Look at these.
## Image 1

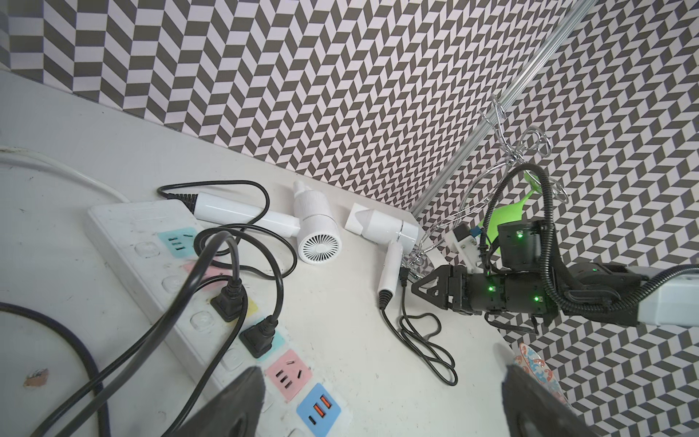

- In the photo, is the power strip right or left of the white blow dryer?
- left
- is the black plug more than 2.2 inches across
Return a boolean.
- false
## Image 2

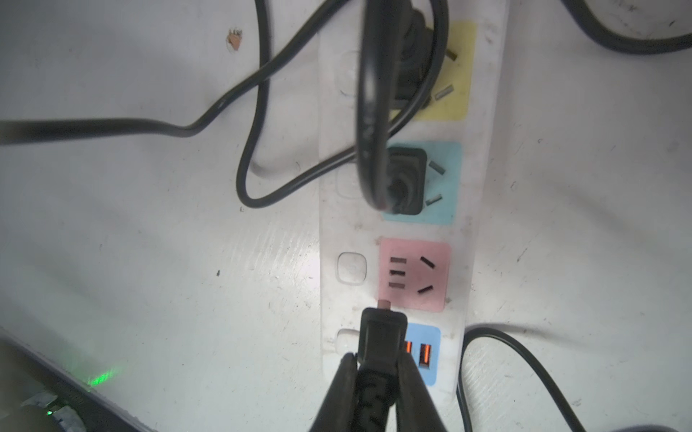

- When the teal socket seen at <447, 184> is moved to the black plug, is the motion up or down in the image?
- down
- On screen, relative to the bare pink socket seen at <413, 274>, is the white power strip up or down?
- up
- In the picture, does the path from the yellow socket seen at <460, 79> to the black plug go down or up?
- down
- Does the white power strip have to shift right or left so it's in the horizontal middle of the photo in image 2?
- left
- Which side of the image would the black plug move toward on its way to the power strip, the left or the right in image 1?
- left
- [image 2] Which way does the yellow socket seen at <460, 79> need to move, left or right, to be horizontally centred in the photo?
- left
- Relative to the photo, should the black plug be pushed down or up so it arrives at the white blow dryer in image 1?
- up
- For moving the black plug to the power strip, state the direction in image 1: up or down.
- up
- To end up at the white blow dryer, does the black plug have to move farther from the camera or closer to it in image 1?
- farther
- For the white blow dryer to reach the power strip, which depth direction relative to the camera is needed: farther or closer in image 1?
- closer
